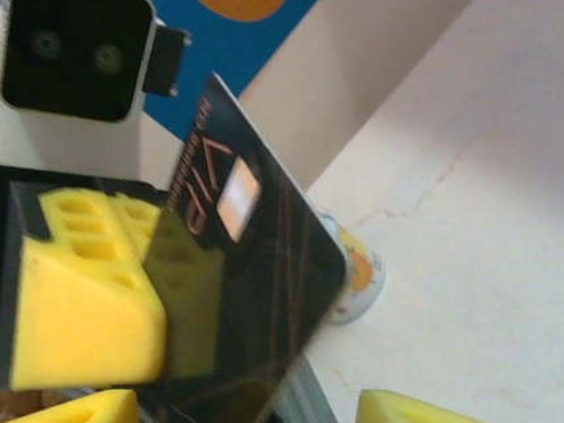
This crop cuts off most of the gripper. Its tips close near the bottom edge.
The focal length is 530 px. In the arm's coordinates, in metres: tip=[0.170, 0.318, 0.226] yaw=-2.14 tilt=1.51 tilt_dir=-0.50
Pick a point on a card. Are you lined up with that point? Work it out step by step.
Card: pixel (243, 256)
Going straight down, the gripper lands at: (248, 417)
Error right in the image ≈ 0.023 m
Error up in the image ≈ 0.006 m
Image right, in the arm's axes = (cos(yaw), sin(yaw)) = (cos(-2.14), sin(-2.14)) = (-0.539, -0.842)
Image up, in the arm's axes = (-sin(yaw), cos(yaw)) = (0.842, -0.539)
Move = error right × image right + error up × image up = 0.023 × (-0.539, -0.842) + 0.006 × (0.842, -0.539) = (-0.007, -0.023) m
New position = tip + move = (0.170, 0.318) + (-0.007, -0.023) = (0.163, 0.295) m
Length of the move = √((-0.007)² + (-0.023)²) = 0.024 m
Lined up (within 0.02 m)? 0.024 ≥ 0.02, so no
